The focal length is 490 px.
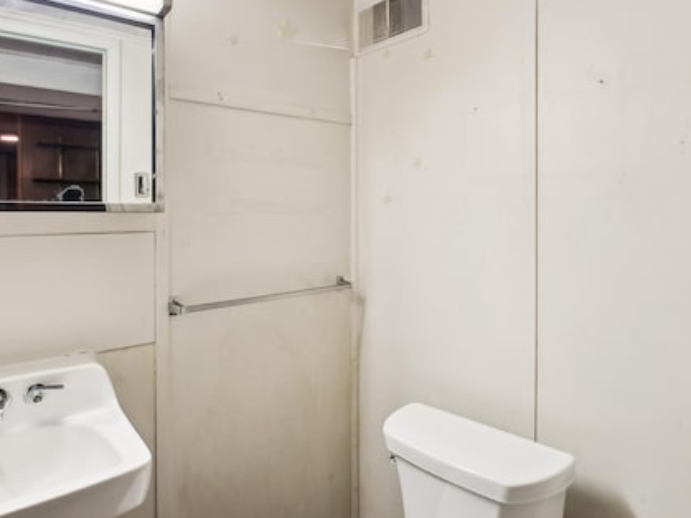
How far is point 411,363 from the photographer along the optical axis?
5.80 feet

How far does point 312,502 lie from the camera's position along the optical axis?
191 centimetres

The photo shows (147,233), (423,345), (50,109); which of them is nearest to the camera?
(50,109)

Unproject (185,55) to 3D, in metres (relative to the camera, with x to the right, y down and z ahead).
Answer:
(-0.50, -0.63, 1.49)

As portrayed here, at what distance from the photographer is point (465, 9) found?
1.50m

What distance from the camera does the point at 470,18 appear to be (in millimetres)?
1488

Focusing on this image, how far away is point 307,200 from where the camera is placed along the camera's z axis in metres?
1.81

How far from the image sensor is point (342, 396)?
1.98 metres

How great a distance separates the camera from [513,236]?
4.71ft

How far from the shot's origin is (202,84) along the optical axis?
153cm

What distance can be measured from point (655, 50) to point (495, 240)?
2.01ft

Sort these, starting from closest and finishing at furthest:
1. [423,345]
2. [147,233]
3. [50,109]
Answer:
[50,109] → [147,233] → [423,345]

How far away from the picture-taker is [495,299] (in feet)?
4.91

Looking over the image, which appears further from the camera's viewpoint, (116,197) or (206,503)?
(206,503)

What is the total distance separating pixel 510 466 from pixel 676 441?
37 cm

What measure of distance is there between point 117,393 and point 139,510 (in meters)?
0.37

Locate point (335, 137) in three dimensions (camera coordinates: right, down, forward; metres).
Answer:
(-0.04, -0.47, 1.87)

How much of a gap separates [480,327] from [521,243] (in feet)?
0.98

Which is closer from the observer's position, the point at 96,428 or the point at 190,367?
the point at 96,428

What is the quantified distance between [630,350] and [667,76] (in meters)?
0.65

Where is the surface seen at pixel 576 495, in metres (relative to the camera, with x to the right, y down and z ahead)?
(0.61, 0.62, 1.36)

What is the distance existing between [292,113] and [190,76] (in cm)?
38

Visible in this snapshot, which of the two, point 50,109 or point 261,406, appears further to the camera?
point 261,406
